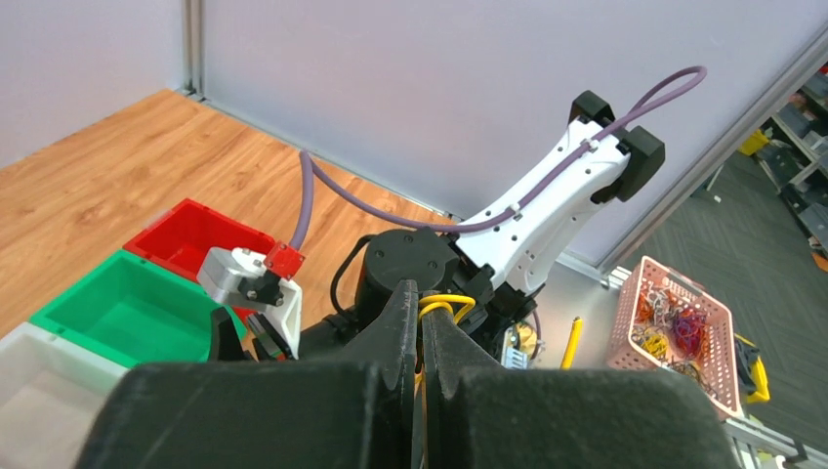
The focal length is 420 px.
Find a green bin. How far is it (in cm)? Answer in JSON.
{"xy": [130, 313], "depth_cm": 54.6}
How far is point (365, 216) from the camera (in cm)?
82.9
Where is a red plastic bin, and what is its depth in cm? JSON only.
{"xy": [193, 229], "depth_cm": 62.7}
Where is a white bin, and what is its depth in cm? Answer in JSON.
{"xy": [59, 380], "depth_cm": 46.9}
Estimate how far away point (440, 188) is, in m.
0.970
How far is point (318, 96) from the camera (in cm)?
90.3
